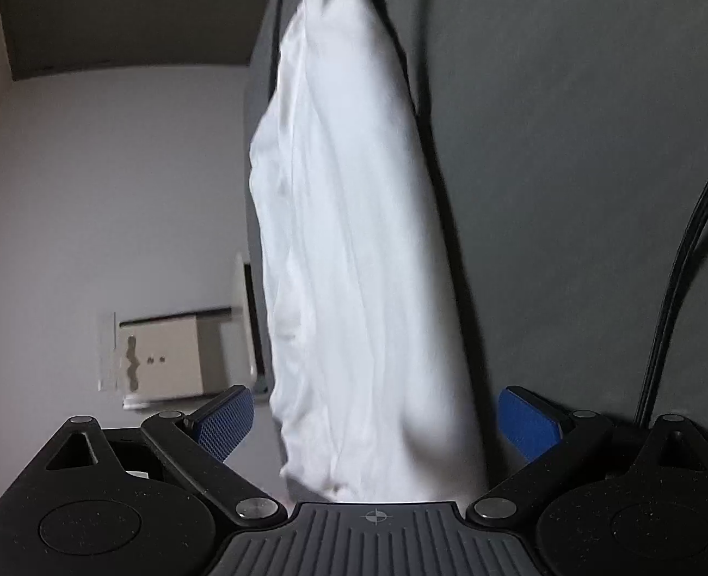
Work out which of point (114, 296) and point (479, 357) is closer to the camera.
Point (479, 357).
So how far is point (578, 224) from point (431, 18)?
Approximately 12.3cm.
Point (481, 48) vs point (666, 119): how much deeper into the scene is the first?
Approximately 6.1cm.
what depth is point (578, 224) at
Approximately 10.3cm.
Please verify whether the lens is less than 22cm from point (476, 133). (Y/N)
Y.
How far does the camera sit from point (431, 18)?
Approximately 15.7cm.
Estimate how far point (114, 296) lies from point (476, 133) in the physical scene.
Approximately 179.1cm.
